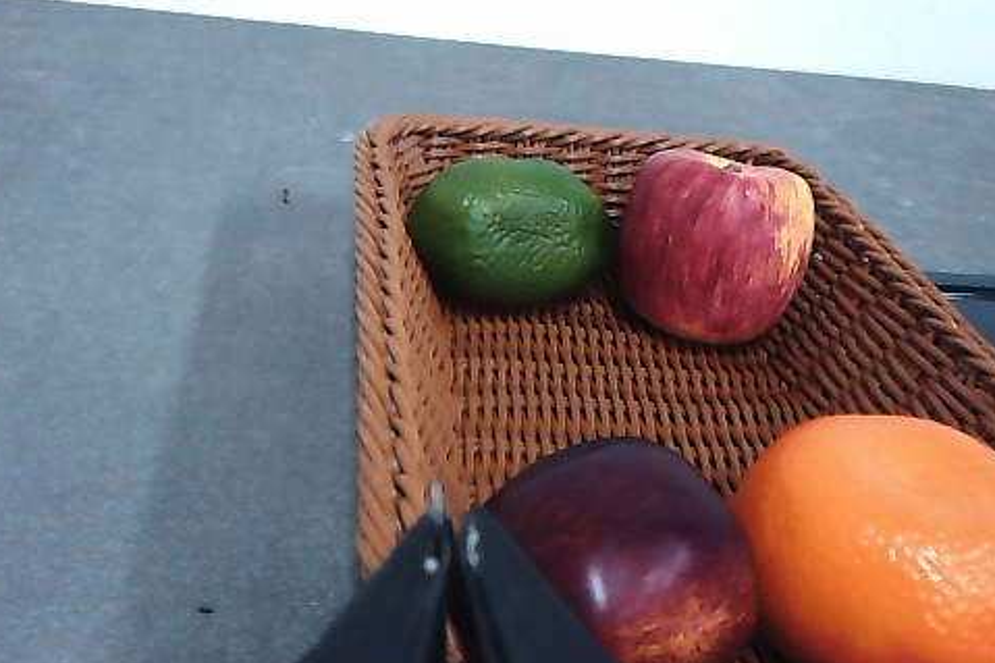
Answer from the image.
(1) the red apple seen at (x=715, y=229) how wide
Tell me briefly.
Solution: 6.8 cm, roughly.
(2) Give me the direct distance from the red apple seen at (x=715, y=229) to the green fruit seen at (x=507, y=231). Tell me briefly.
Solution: Around 7.4 cm.
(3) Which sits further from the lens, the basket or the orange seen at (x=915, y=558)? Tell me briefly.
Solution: Looks like the basket.
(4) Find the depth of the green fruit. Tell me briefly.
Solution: 34.8 cm from the camera.
